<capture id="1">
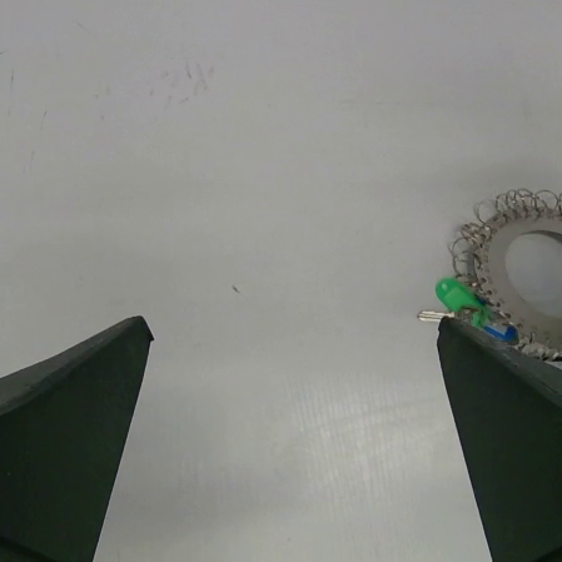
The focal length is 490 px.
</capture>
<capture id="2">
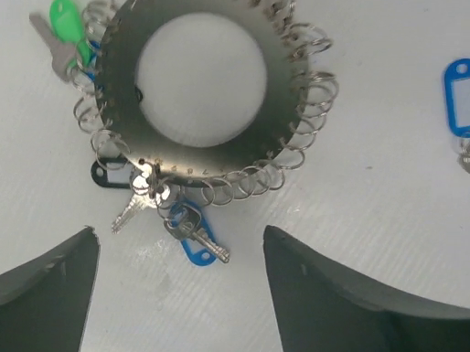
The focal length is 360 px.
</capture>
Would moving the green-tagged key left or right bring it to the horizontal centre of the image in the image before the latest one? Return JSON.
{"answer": "left"}

